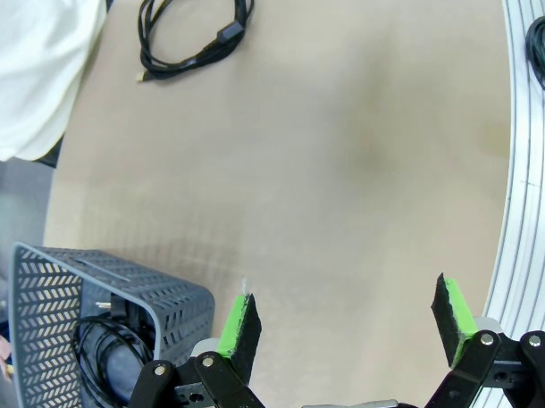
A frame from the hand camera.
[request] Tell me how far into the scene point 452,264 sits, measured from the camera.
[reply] roughly 0.292m
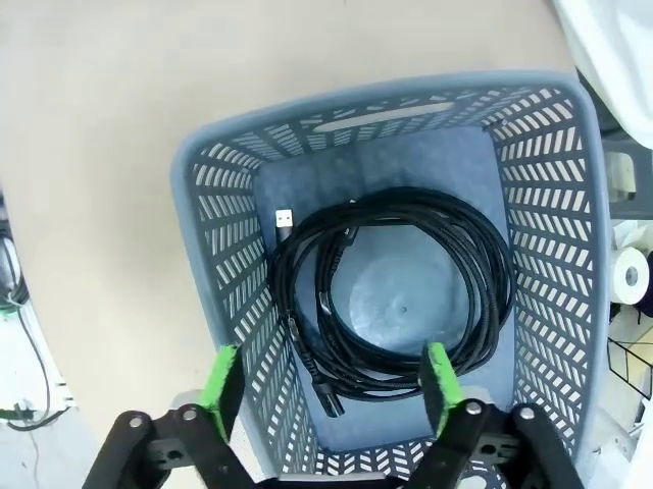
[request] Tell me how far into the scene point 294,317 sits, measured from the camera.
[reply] roughly 0.294m
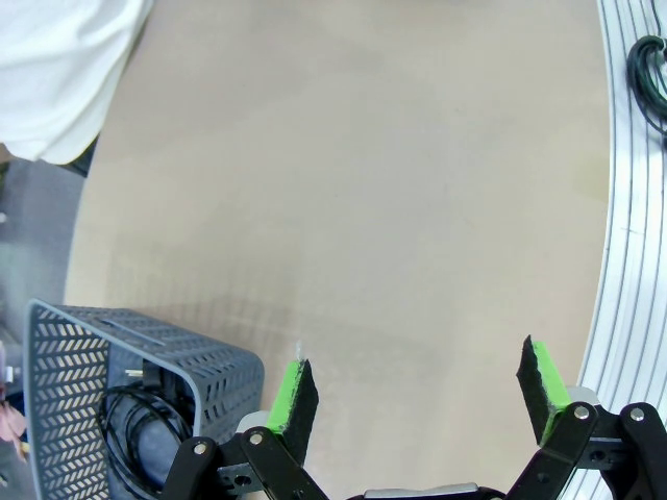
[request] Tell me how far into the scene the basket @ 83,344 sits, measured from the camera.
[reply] roughly 0.348m
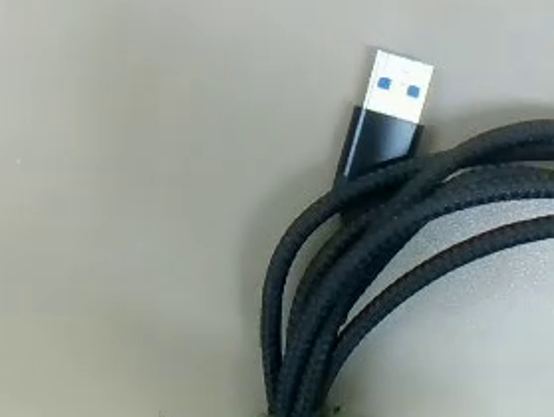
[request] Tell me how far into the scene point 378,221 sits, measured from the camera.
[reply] roughly 0.141m
